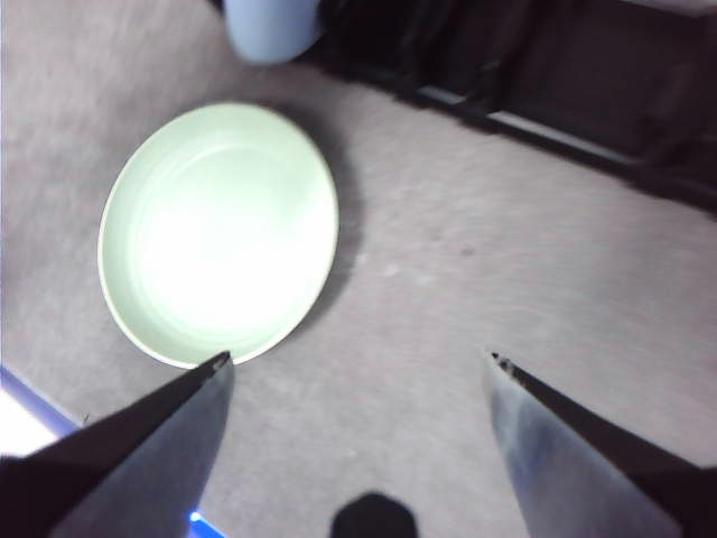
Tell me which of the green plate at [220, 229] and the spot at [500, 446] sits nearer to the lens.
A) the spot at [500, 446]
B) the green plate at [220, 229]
A
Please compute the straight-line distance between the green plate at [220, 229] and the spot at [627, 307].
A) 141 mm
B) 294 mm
B
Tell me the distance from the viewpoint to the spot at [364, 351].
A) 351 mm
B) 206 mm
A
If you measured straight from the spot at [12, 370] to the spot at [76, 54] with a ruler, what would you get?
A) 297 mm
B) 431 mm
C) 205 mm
A
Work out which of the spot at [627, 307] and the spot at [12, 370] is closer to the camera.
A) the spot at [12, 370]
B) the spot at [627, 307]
B
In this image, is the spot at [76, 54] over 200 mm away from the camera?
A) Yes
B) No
A
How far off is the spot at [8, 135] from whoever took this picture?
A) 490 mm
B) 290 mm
A
